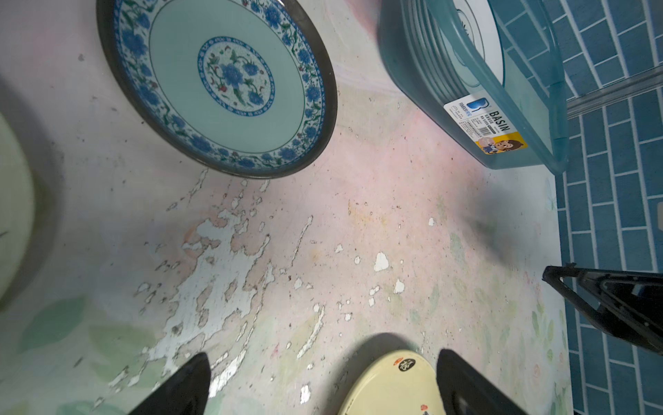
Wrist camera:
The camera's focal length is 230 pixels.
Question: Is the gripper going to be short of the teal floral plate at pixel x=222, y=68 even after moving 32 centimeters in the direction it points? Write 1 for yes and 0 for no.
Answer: 0

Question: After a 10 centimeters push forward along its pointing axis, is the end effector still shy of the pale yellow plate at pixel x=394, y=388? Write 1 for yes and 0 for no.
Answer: 0

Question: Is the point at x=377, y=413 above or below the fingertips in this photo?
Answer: below

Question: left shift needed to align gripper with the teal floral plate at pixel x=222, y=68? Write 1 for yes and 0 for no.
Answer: 1

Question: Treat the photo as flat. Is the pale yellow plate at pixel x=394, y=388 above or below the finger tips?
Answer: below

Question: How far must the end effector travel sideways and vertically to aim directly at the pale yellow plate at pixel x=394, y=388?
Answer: right by 6.9 centimeters, down by 14.9 centimeters

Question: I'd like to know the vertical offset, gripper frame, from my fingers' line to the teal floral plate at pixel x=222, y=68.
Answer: up by 10.5 centimeters

